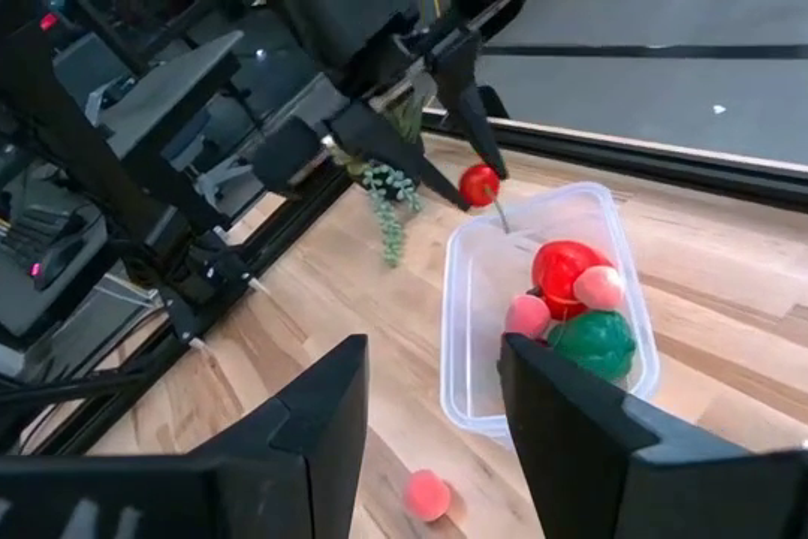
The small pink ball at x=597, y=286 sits two hundred forty-one millimetres from the gripper's fingertips.
